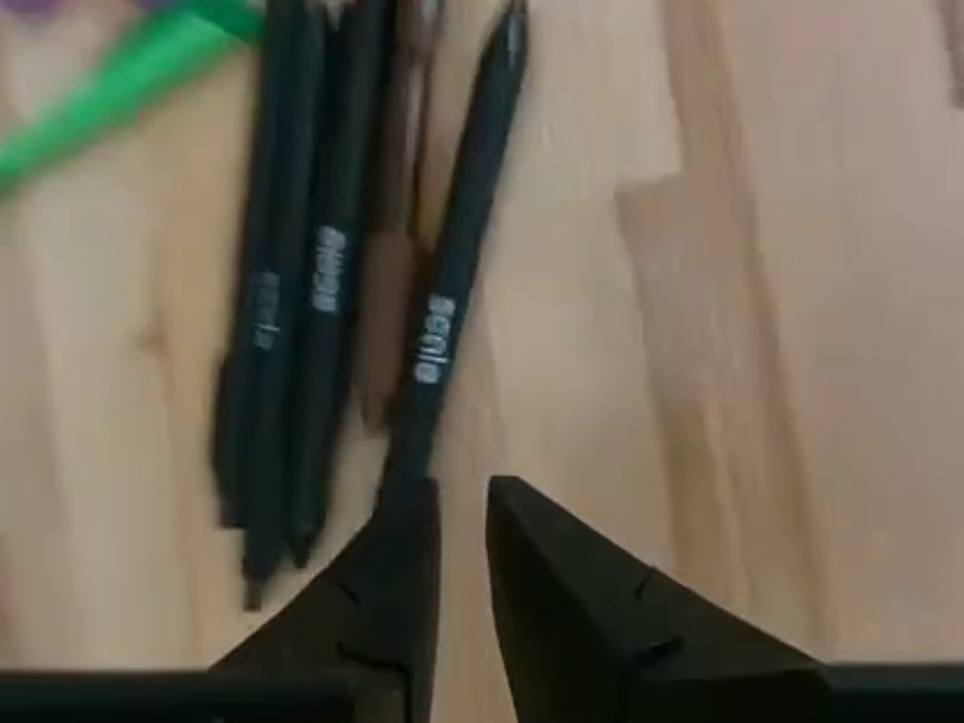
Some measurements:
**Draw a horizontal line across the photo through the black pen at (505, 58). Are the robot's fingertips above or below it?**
The robot's fingertips appear below the black pen at (505, 58) in the photo.

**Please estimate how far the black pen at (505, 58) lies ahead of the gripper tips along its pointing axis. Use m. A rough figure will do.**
0.07 m more.

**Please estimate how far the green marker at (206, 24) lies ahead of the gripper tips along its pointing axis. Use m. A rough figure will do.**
0.11 m more.

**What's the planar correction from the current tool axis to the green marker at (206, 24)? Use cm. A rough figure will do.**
It's 6 cm left and 8 cm up.

